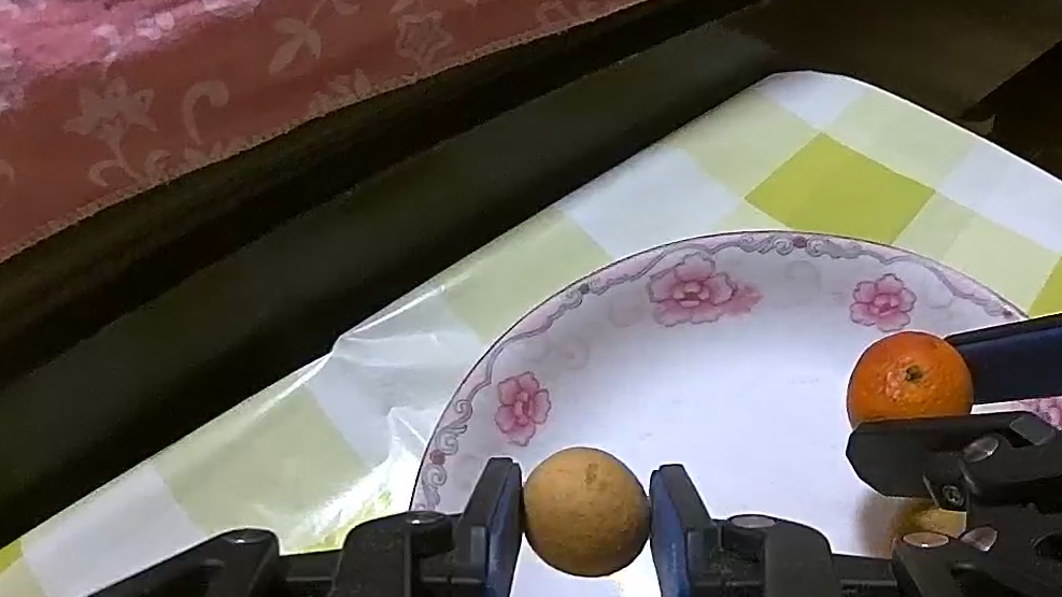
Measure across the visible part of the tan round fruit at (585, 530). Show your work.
Actual size ≈ 2.4 cm
Opposite edges: (585, 448), (585, 577)
Apparent size = 577 - 448 = 129 px
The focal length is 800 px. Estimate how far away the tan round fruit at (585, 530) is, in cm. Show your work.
Depth = focal length × actual size / apparent size = 800 × 2.4 / 129 = 14.9 cm
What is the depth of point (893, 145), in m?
0.309
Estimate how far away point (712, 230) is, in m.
0.284
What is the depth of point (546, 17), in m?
0.275
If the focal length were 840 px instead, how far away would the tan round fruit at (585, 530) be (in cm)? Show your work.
Depth = focal length × actual size / apparent size = 840 × 2.4 / 129 = 15.6 cm
